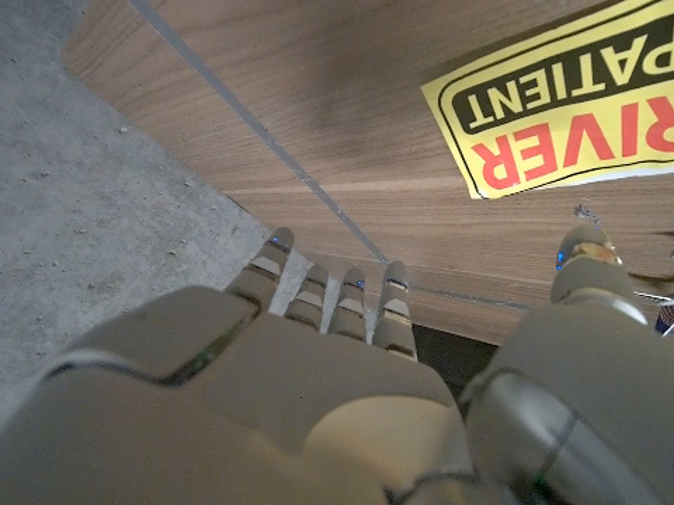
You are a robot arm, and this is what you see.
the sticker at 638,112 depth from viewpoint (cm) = 14
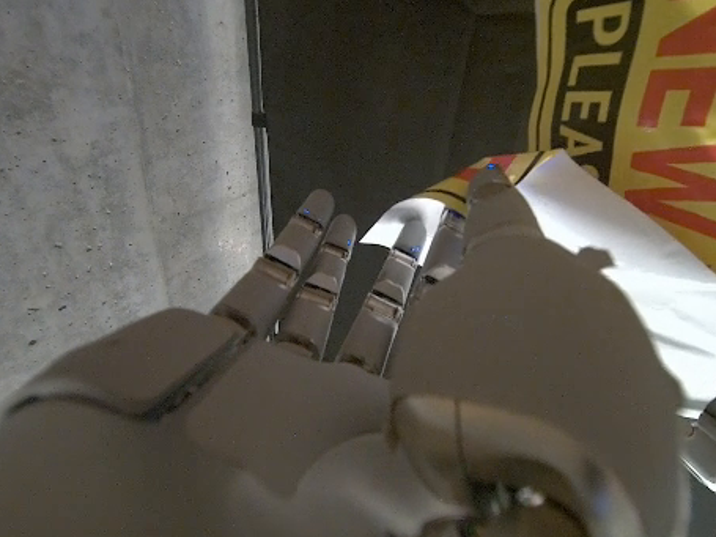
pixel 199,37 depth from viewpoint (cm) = 63
